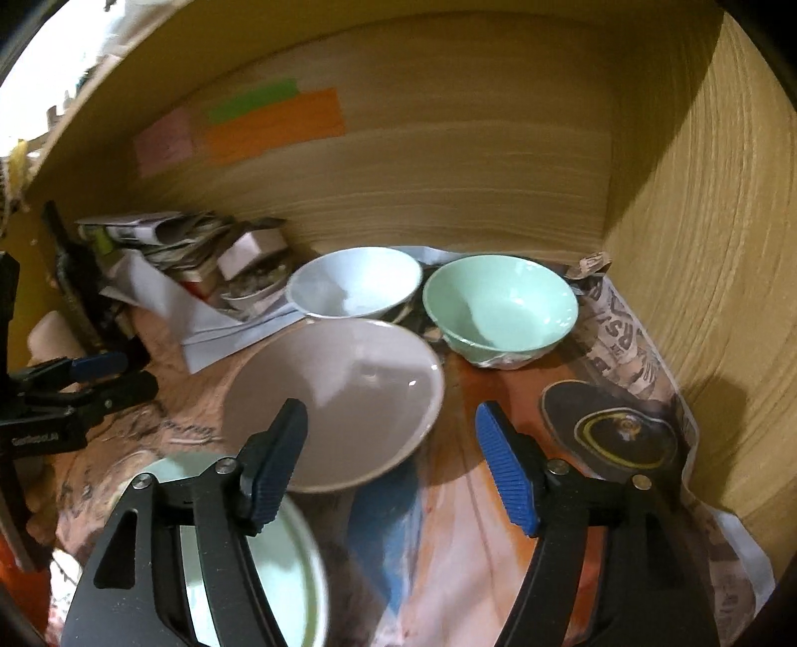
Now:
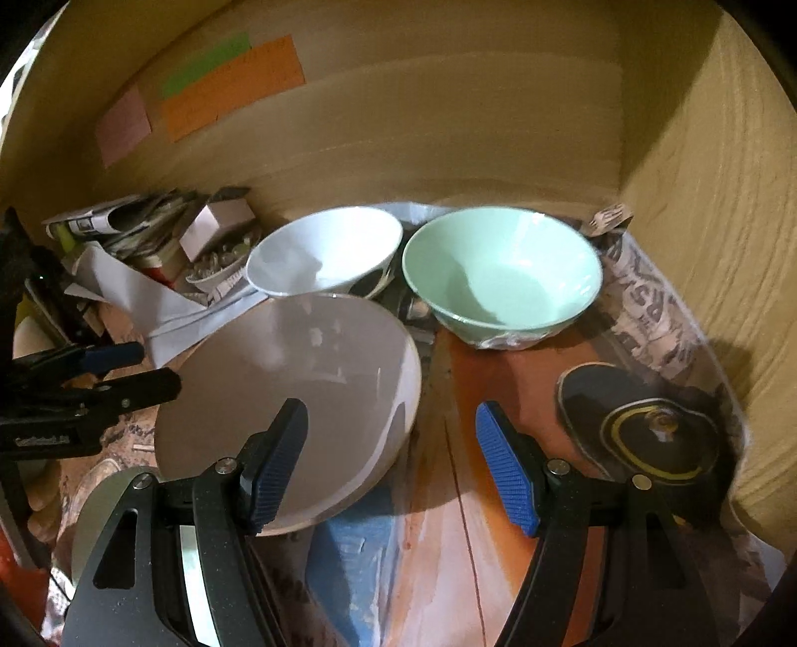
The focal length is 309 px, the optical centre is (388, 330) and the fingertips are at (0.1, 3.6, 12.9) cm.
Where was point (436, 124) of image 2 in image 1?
[454, 181]
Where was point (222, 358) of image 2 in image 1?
[274, 365]
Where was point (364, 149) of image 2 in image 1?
[392, 197]
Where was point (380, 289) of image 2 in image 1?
[401, 317]
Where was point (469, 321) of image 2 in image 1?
[474, 344]
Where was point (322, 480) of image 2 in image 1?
[356, 462]
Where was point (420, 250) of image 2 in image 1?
[437, 286]
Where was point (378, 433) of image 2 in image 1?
[406, 425]
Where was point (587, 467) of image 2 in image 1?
[573, 461]
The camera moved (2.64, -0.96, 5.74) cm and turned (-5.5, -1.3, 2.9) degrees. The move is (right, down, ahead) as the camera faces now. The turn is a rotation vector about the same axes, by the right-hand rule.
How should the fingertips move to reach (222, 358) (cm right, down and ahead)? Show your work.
Match in image 1: (274, 365)
Lens distortion: too large to triangulate
Estimated depth ≈ 19.2 cm
Right of the camera ≈ -11.6 cm
Down from the camera ≈ 1.9 cm
Offset = (right, down, depth) - fingertips = (-11.6, 1.9, 19.2) - (0.1, 3.6, 12.9) = (-11.7, -1.7, 6.3) cm
Would closing now pinch that exact spot? no
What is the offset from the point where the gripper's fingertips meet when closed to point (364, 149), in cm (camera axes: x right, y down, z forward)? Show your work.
Match in image 1: (392, 197)
Lens distortion: too large to triangulate
Estimated depth ≈ 27.5 cm
Right of the camera ≈ -2.4 cm
Down from the camera ≈ -18.5 cm
Offset = (right, down, depth) - fingertips = (-2.4, -18.5, 27.5) - (0.1, 3.6, 12.9) = (-2.5, -22.1, 14.6) cm
Would closing now pinch that exact spot? no
